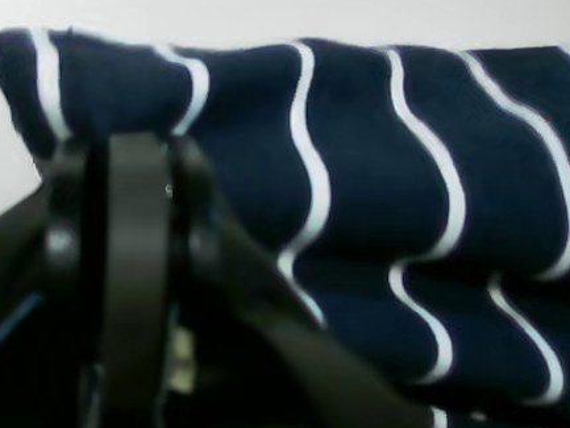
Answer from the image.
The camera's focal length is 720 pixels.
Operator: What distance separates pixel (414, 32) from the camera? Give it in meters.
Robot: I'd estimate 0.198 m.
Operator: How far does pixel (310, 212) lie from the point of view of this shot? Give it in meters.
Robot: Maybe 0.164 m.
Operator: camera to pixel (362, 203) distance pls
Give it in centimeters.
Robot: Roughly 16.7 cm.
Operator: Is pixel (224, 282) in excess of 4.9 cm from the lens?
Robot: Yes
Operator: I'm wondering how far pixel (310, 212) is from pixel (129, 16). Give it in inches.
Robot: 2.7 in or so.
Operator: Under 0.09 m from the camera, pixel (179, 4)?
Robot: No
